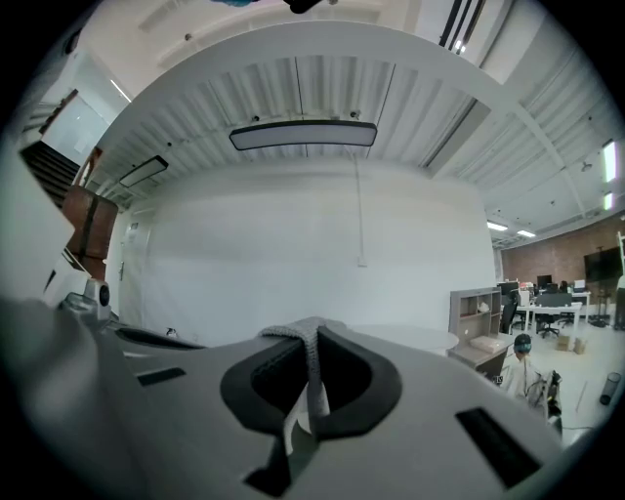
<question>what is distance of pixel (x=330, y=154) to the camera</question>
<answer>About 1.57 m.</answer>
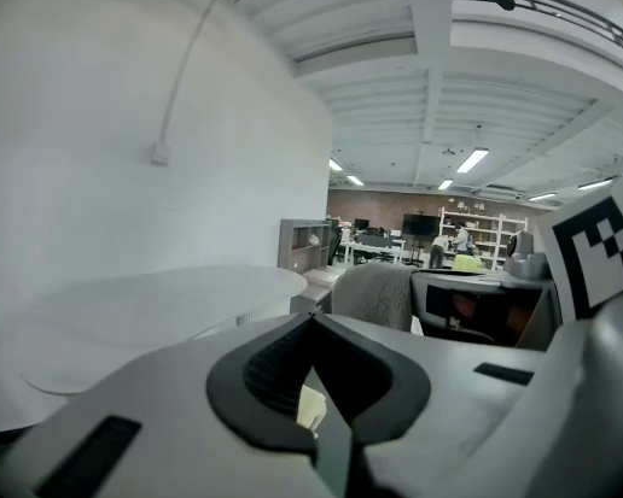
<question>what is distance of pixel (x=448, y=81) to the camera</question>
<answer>About 1.13 m.</answer>
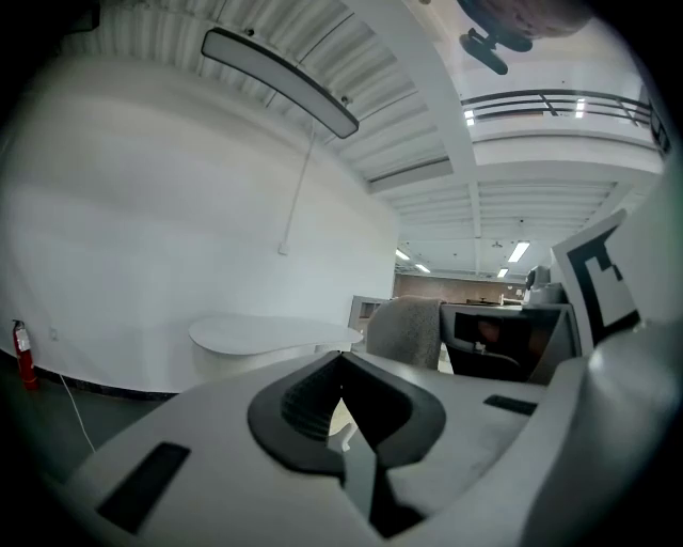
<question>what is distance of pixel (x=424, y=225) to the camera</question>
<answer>About 3.04 m.</answer>
